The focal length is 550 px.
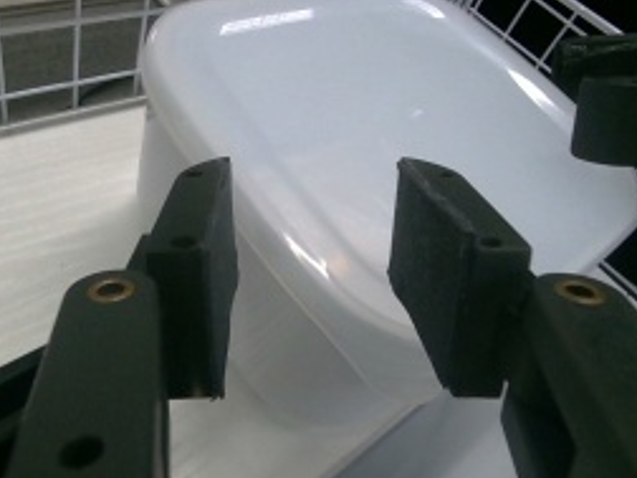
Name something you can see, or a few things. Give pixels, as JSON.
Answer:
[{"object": "lid", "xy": [372, 107]}]

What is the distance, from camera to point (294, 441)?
343 millimetres

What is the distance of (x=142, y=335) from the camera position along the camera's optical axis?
0.064m

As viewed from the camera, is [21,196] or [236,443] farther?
[21,196]

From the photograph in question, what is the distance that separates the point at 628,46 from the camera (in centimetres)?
18.8

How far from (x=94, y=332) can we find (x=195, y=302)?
0.065 ft

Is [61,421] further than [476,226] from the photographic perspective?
No

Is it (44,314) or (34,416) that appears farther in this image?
(44,314)

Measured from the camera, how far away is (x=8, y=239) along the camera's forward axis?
1.197 feet

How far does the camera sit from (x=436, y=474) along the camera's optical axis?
378 millimetres

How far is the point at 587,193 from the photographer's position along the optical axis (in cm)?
27.4

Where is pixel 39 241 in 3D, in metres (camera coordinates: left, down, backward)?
(0.197, 0.002, -0.372)

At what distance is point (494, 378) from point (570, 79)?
0.141m

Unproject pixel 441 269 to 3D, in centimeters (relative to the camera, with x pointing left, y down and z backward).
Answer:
(-2.0, 0.5, -9.2)

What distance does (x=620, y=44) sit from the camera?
18.9 centimetres

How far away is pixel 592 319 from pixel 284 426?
29.9 cm

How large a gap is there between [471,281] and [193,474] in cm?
27.8

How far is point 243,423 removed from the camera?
339 millimetres
